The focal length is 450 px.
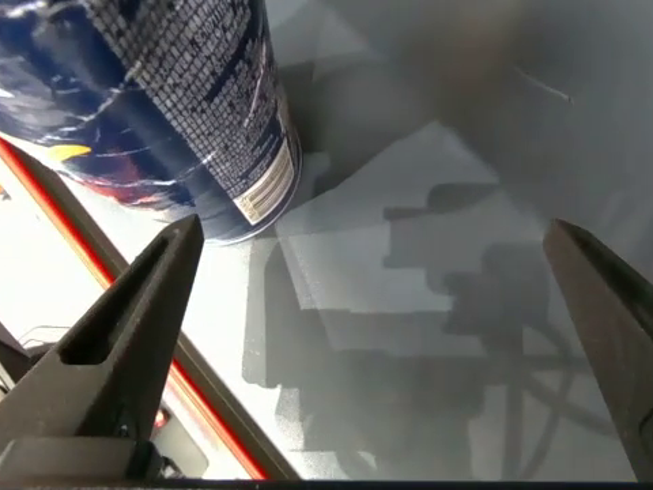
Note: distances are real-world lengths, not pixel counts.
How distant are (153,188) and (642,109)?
0.21 m

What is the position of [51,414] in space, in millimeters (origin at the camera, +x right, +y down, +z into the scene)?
(-42, 26, 70)

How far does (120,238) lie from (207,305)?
0.05 meters

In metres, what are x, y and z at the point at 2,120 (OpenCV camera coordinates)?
(-0.052, -0.020, 0.073)

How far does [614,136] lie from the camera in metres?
0.20

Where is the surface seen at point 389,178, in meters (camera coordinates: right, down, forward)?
(0.028, -0.028, 0.190)

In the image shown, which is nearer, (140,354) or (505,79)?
(140,354)

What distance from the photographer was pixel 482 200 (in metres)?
0.19

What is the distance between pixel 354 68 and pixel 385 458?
165mm

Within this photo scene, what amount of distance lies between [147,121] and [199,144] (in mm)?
16

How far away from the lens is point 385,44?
0.20 meters

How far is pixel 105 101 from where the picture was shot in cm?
7.1

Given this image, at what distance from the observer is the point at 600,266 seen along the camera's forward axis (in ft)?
0.32

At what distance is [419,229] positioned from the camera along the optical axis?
0.608 ft

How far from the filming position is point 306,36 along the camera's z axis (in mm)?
206

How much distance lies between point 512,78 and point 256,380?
173mm

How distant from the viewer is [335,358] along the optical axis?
17.4 centimetres

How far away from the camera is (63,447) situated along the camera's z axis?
0.06 meters

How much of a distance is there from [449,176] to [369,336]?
7.7 centimetres

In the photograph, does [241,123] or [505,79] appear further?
[505,79]

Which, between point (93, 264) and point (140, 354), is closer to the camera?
point (140, 354)
